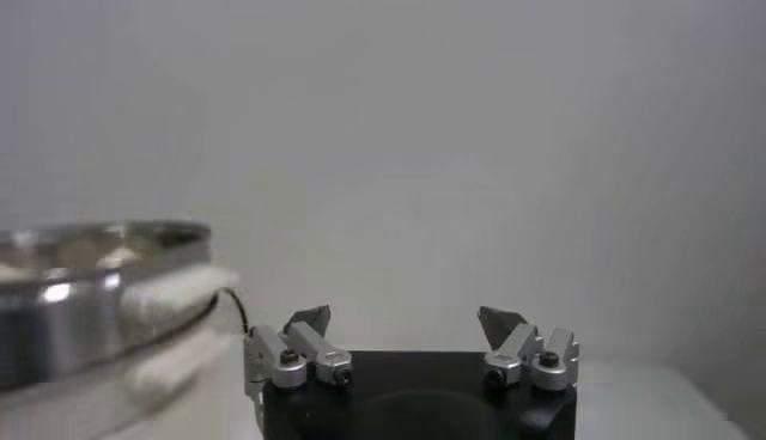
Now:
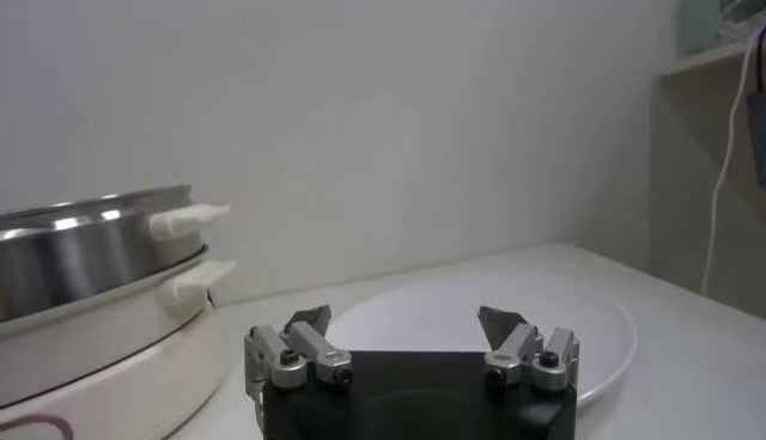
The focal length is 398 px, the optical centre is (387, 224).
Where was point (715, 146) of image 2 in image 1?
out of view
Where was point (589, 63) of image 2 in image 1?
out of view
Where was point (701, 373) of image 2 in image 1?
out of view
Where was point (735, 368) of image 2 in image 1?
out of view
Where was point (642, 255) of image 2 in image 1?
out of view
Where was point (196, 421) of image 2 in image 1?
out of view
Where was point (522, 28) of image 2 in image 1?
[694, 103]
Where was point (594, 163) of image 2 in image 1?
out of view
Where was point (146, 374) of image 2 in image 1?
out of view
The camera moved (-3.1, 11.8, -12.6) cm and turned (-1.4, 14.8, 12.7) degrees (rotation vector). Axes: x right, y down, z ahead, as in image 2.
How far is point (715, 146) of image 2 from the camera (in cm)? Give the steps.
In image 1: out of view, so can't triangulate
Depth by eye ≈ 90.1 cm
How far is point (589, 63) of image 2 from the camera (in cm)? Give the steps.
In image 1: out of view, so can't triangulate
Depth by eye ≈ 79.6 cm
